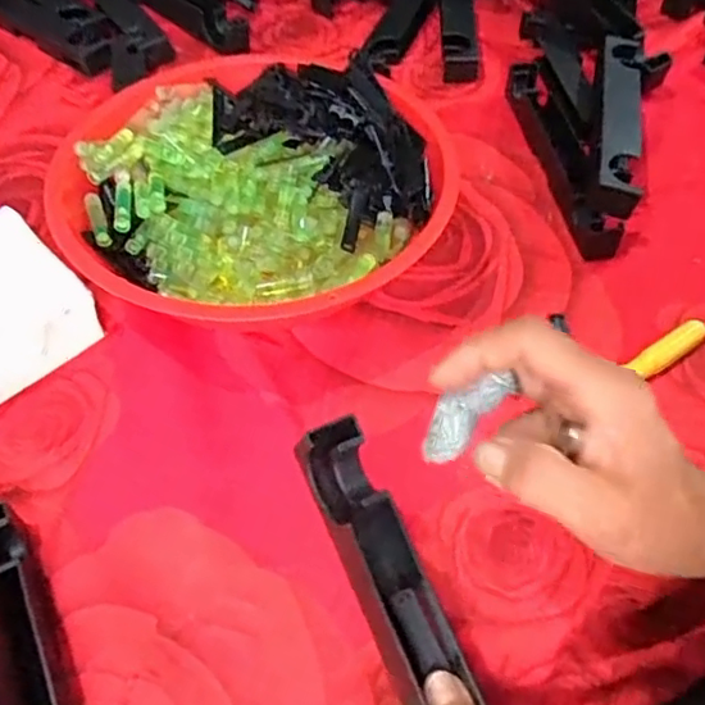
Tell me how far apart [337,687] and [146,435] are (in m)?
0.17

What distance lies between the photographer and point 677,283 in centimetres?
50.2

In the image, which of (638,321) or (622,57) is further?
(622,57)

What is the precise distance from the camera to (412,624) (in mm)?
306

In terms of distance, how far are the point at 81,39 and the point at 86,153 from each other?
0.27 m

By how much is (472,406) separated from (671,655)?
219 mm

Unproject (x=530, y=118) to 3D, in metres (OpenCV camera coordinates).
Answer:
(0.144, -0.189, 0.588)

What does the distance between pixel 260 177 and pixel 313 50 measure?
0.25 meters

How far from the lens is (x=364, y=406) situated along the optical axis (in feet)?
1.41

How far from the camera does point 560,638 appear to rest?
366 millimetres

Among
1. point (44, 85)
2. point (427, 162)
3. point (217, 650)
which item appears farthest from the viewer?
point (44, 85)

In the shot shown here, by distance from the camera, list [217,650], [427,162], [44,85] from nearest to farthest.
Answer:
[217,650]
[427,162]
[44,85]

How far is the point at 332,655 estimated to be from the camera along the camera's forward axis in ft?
1.15

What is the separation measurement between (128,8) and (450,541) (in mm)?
584

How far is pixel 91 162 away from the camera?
1.534ft

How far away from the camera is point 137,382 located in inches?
16.65

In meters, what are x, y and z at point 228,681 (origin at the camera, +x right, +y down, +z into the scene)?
(-0.059, 0.156, 0.344)

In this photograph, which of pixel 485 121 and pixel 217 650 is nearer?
pixel 217 650

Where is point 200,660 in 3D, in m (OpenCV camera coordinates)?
(-0.073, 0.148, 0.348)

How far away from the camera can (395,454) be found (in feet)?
1.35

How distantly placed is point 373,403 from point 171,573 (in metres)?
0.15

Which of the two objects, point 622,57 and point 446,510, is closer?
point 446,510

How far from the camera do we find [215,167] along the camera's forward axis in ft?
1.63
